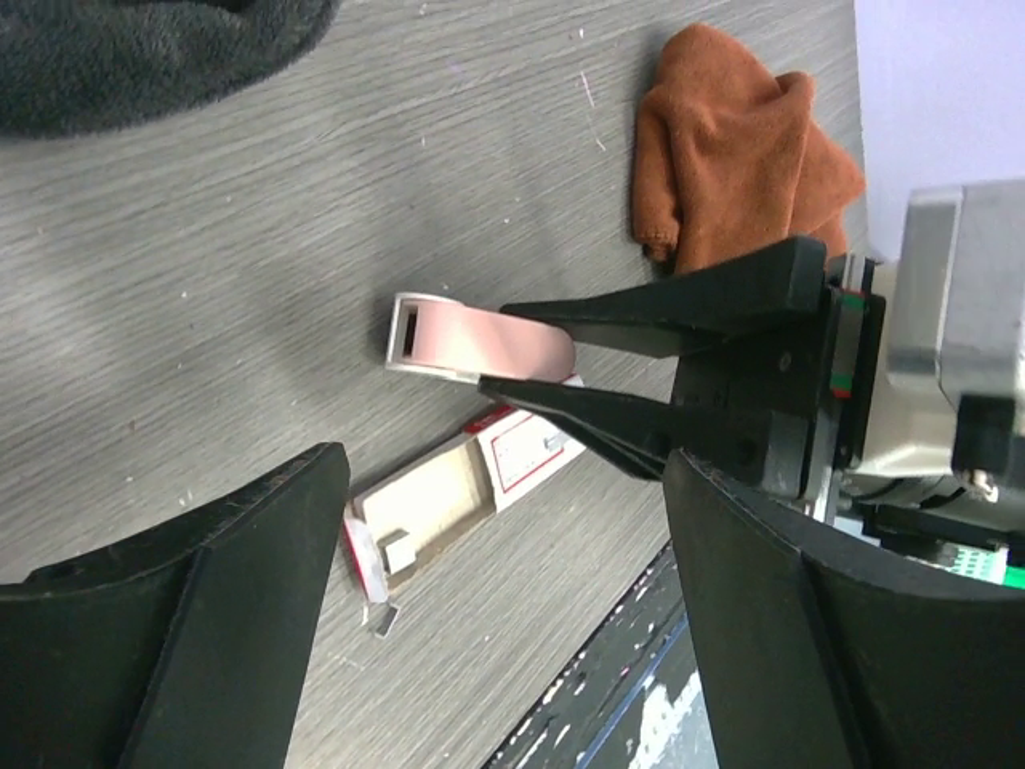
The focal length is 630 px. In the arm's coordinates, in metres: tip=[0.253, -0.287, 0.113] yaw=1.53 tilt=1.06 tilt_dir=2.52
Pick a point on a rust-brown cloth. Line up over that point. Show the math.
Rust-brown cloth: at (739, 172)
Going straight down, the gripper lands at: (309, 420)
Offset right in the picture: about 0.218 m
Offset up in the picture: about 0.120 m
Picture right, in the arm's axes = (cos(yaw), sin(yaw)) = (cos(1.53), sin(1.53)) = (0.041, 0.999)
Picture up, in the arm's axes = (-sin(yaw), cos(yaw)) = (-0.999, 0.041)
Move = offset right * picture right + offset up * picture up = 0.218 * (0.041, 0.999) + 0.120 * (-0.999, 0.041) = (-0.111, 0.223) m
Goal = tip + move = (0.253, -0.287) + (-0.111, 0.223) = (0.142, -0.064) m
Length of the move = sqrt((-0.111)^2 + 0.223^2) = 0.249 m
Lined up before the move (within 0.02 m)? 0.249 >= 0.02, so no
